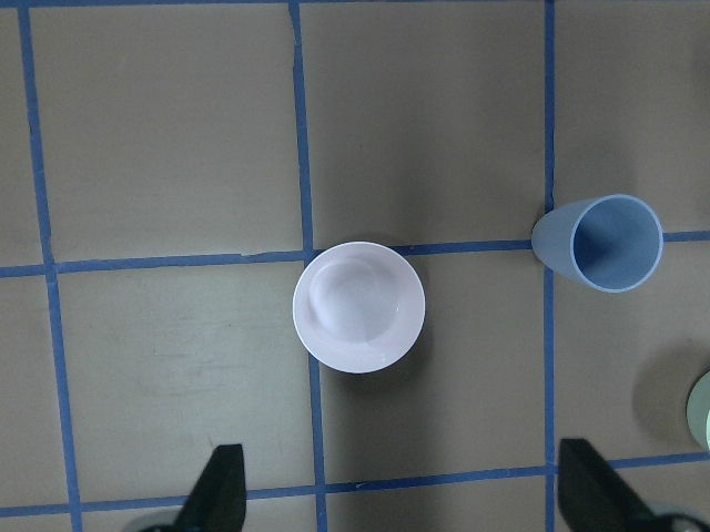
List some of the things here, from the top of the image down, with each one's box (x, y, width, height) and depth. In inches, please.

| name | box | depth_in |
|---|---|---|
| blue cup | [531, 194, 132, 99] | 18.5 |
| white plate | [293, 242, 132, 132] | 19.8 |

